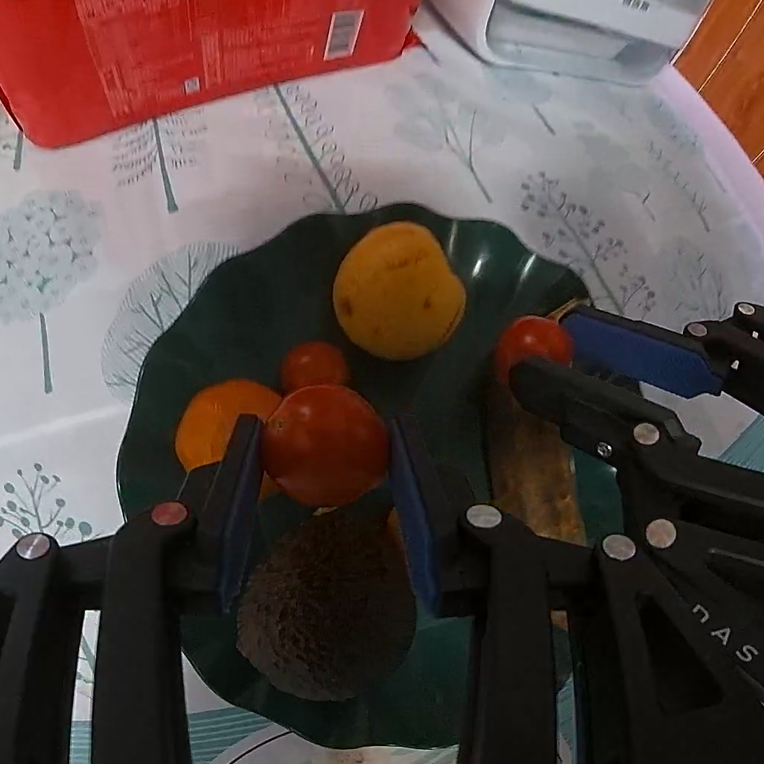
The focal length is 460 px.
**With a depth crop keeping only points closer than some threshold, which of the large red tomato near [326, 443] or the yellow-orange fruit near [398, 292] could be kept while the other is removed?**
the large red tomato

**Making a collage where they overlap and the real depth order is kept, which of the small red tomato near [316, 365] or the large red tomato near [326, 443] goes in front?**
the large red tomato

**If a depth image from this camera shows near things brighter, would the dark brown round fruit near [326, 618] appear darker than the yellow-orange fruit near [398, 292]?**
no

